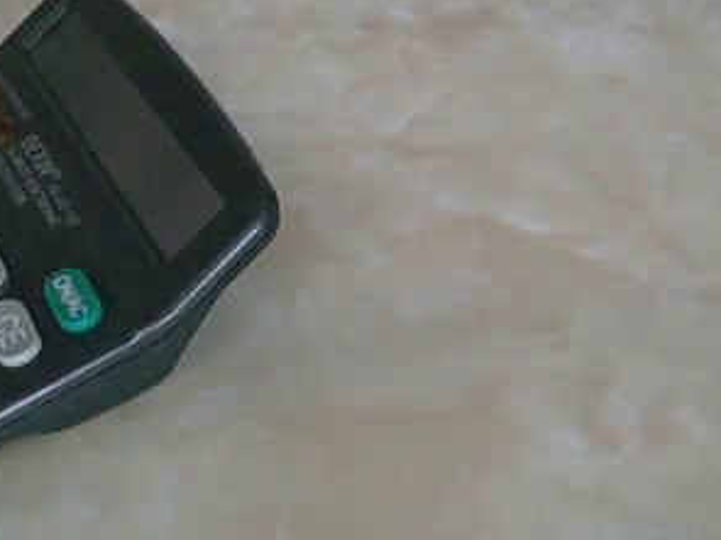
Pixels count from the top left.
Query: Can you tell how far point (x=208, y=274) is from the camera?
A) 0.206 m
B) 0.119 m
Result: A
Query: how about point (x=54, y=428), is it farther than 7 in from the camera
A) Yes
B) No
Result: A
